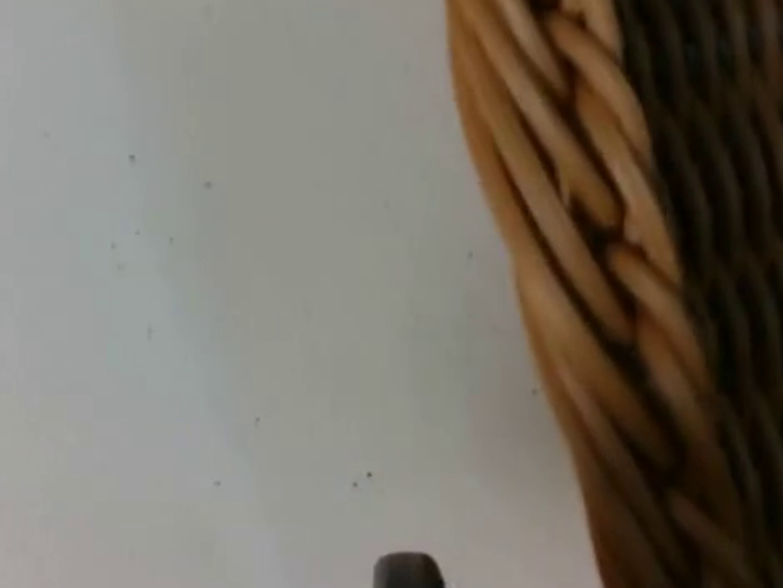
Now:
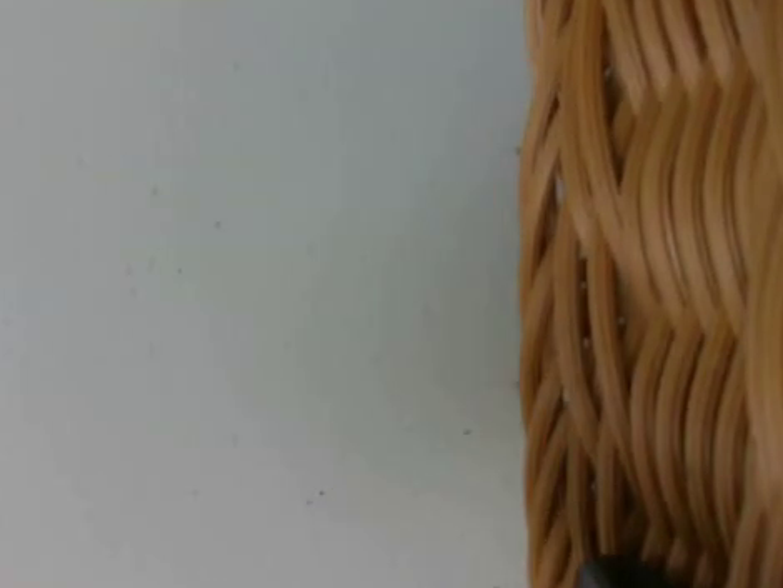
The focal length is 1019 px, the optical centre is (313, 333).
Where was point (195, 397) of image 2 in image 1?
[205, 382]
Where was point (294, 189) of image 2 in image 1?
[293, 138]
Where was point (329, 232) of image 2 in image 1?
[340, 182]
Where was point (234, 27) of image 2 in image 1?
out of view
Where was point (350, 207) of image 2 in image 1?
[362, 151]
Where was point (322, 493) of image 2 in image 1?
[365, 480]
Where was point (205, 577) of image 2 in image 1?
[238, 580]
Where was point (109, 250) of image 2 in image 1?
[90, 229]
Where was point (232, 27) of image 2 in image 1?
out of view
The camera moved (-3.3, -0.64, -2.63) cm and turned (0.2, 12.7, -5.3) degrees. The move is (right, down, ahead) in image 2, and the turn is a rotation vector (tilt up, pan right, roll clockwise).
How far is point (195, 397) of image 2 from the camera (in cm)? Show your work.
Same point in image 1: (205, 382)
Lens distortion: small
Corrected for the turn = (205, 382) rotated by (-0.2, -12.7, 5.3) degrees = (-37, 367)
Parallax in x = -37 − 195 = -232 px
Pixels from centre = -37 − 313 = -350 px
Depth = (focal length × move right − pixels from centre × move ahead) / parallax = (1019 × (-3.3) − (-350) × (-2.63)) / (-232) = (-3362.7 − 920.5) / (-232) = -4283.2 / (-232) = 18.5 cm
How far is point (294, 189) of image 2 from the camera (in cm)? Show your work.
Same point in image 1: (293, 138)
Lens distortion: small
Corrected for the turn = (293, 138) rotated by (-0.2, -12.7, 5.3) degrees = (81, 125)
Parallax in x = 81 − 294 = -213 px
Pixels from centre = 81 − 313 = -232 px
Depth = (focal length × move right − pixels from centre × move ahead) / parallax = (1019 × (-3.3) − (-232) × (-2.63)) / (-213) = (-3362.7 − 610.16) / (-213) = -3972.86 / (-213) = 18.7 cm
